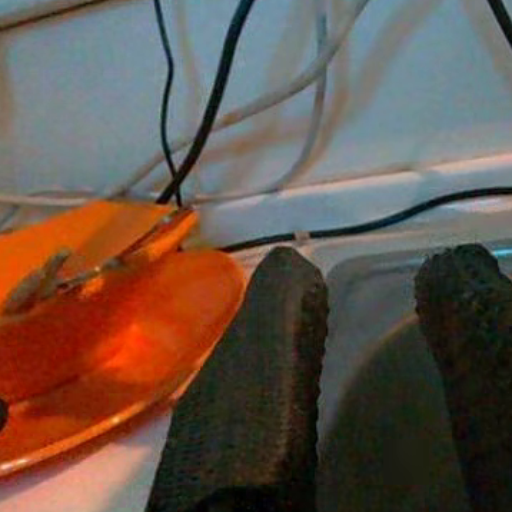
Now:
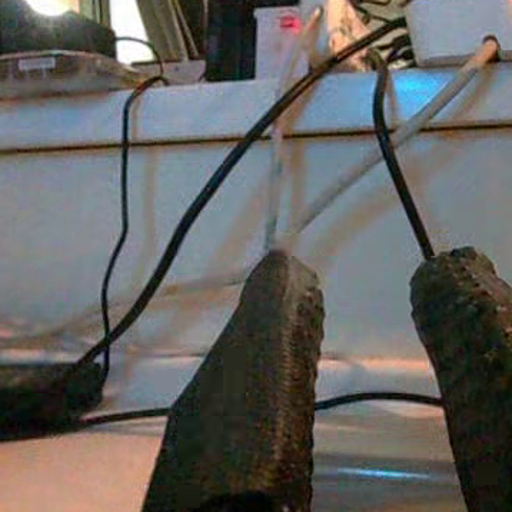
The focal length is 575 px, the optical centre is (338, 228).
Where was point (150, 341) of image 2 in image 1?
[216, 188]
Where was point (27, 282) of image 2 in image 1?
[86, 146]
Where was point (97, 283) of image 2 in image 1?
[155, 131]
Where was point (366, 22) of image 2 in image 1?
out of view
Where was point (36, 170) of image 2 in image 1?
[67, 27]
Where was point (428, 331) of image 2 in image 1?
on the gripper
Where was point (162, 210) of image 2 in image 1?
[204, 42]
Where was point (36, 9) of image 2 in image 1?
out of view
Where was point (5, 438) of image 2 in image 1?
hidden
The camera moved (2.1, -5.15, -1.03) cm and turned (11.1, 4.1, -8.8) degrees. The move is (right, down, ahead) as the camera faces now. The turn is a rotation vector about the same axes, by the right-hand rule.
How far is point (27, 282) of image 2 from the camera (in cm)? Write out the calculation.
In image 1: (86, 146)
Lens distortion: small
Without the rotation = (86, 146) rotated by (-11.1, -4.1, 8.8) degrees = (47, 215)
Disparity in y = 215 − 282 = -67 px
Pixels from centre = 215 − 228 = -13 px
Depth = (focal length × move down − pixels from centre × move ahead) ÷ disparity = (575 × (-5.15) − (-13) × (-1.03)) ÷ (-67) = (-2961.25 − 13.39) ÷ (-67) = -2974.64 ÷ (-67) = 44.4 cm
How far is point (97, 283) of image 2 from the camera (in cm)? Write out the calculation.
In image 1: (155, 131)
Lens distortion: small
Without the rotation = (155, 131) rotated by (-11.1, -4.1, 8.8) degrees = (121, 212)
Disparity in y = 212 − 283 = -71 px
Pixels from centre = 212 − 228 = -16 px
Depth = (focal length × move down − pixels from centre × move ahead) ÷ disparity = (575 × (-5.15) − (-16) × (-1.03)) ÷ (-71) = (-2961.25 − 16.48) ÷ (-71) = -2977.73 ÷ (-71) = 41.9 cm
